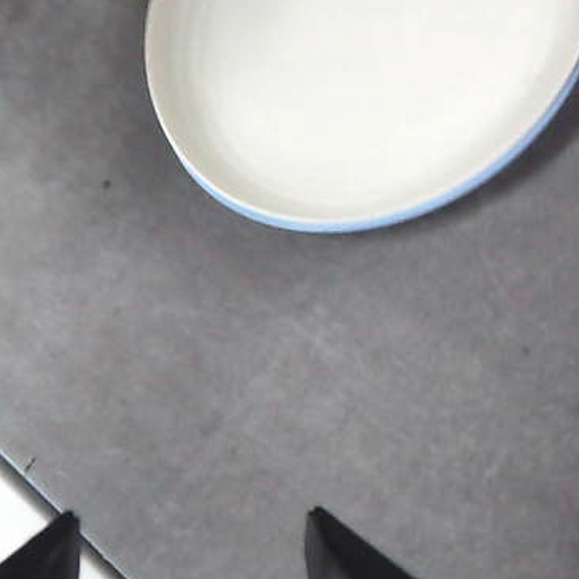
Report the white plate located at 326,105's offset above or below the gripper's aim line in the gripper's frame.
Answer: Up: 6.2 cm
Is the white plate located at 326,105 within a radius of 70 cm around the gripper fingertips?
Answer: Yes
